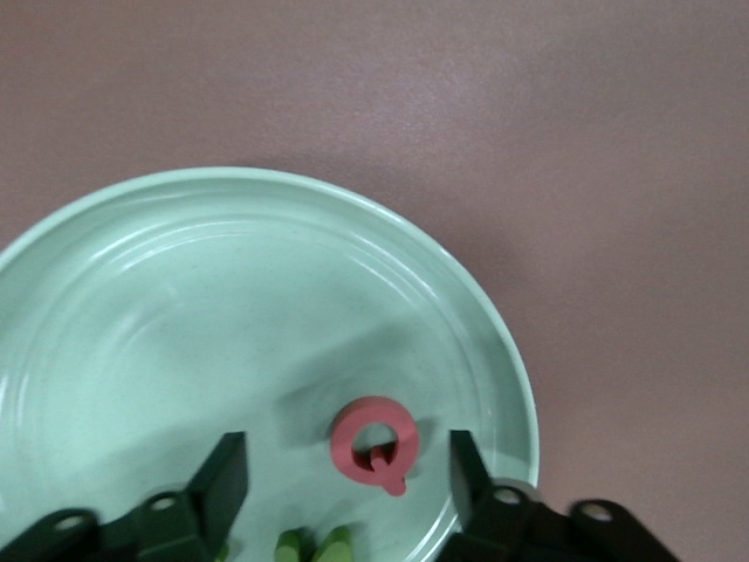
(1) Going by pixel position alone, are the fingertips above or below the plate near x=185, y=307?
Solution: Below.
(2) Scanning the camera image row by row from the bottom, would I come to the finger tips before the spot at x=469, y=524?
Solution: No.
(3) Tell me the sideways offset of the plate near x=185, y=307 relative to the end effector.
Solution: Left by 5.7 centimeters.
